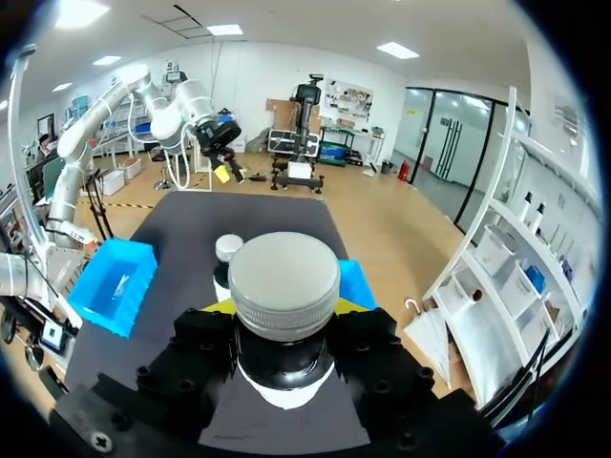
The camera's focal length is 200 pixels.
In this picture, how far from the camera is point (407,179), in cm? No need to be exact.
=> 389 cm
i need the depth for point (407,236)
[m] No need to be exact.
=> 2.16 m
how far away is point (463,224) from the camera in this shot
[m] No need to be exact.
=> 2.46 m
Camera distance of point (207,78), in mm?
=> 3119 mm
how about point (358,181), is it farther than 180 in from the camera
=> no
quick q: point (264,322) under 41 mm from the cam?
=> no
